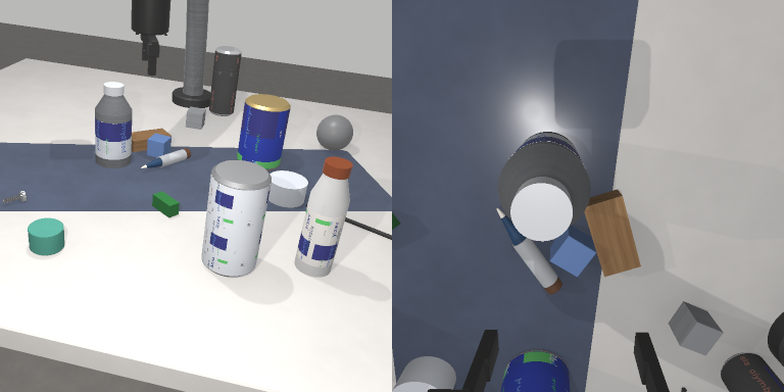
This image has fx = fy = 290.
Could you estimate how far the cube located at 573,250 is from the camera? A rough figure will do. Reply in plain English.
The camera sees the cube located at 573,250 at a depth of 25 centimetres.
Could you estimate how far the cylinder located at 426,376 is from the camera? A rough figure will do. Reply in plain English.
The camera sees the cylinder located at 426,376 at a depth of 28 centimetres.
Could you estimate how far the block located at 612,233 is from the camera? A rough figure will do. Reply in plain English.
The camera sees the block located at 612,233 at a depth of 26 centimetres.
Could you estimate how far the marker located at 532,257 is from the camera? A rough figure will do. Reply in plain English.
The camera sees the marker located at 532,257 at a depth of 26 centimetres.
